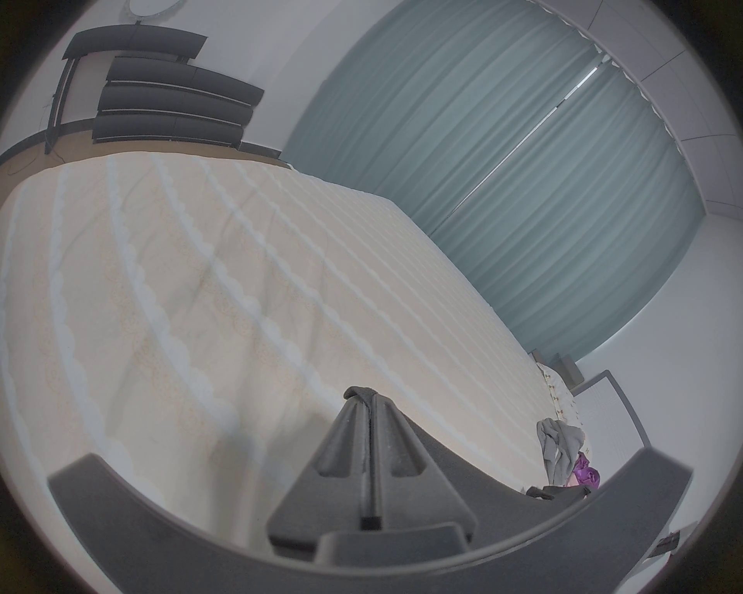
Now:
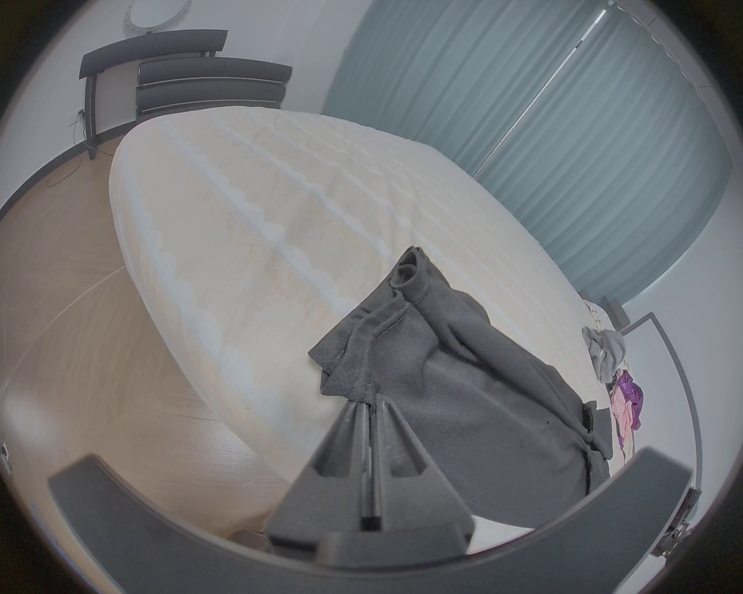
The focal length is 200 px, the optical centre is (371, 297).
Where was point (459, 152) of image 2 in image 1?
[418, 207]
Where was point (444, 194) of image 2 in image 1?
[377, 301]
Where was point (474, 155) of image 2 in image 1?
[433, 211]
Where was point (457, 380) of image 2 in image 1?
out of view
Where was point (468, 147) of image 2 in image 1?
[428, 202]
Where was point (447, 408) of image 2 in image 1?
out of view
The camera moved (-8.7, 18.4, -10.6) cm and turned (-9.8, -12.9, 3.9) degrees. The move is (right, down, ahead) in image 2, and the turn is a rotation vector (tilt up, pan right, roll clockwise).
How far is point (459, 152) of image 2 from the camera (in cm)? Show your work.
Same point in image 1: (418, 207)
Lens distortion: too large to triangulate
Estimated depth ≈ 123.2 cm
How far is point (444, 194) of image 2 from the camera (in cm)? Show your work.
Same point in image 1: (377, 301)
Lens distortion: too large to triangulate
Estimated depth ≈ 40.8 cm
